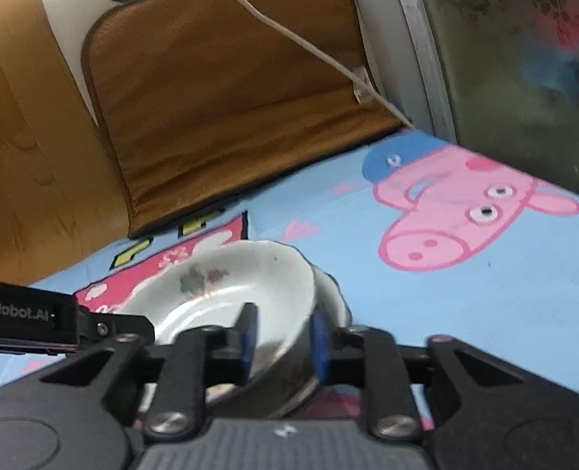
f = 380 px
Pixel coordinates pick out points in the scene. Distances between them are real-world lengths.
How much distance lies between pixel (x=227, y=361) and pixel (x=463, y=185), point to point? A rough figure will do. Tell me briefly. About 24 centimeters, straight-line.
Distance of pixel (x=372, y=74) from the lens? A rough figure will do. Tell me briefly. Close to 53 centimeters.
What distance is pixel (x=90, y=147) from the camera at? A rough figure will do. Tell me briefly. Somewhere near 46 centimeters.
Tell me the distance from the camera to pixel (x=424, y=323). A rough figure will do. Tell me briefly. It's about 18 centimeters away.
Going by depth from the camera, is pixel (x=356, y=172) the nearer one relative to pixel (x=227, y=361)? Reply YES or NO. NO
